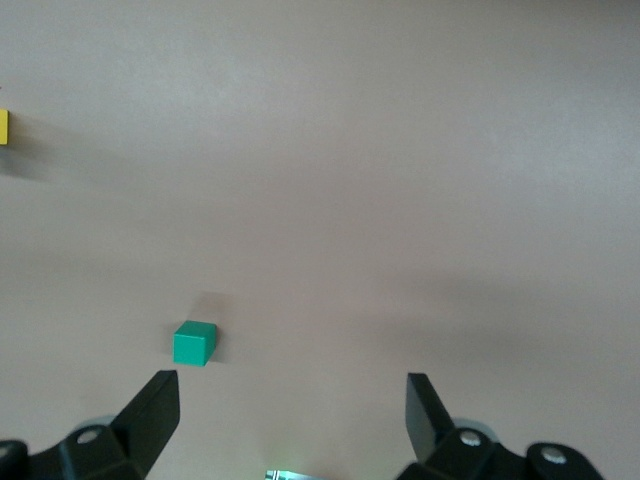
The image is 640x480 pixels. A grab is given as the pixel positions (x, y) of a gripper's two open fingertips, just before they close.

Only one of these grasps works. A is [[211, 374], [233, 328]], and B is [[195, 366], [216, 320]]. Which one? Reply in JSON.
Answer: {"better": "B", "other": "slips"}

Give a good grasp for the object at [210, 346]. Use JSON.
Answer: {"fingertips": [[170, 338], [220, 356]]}

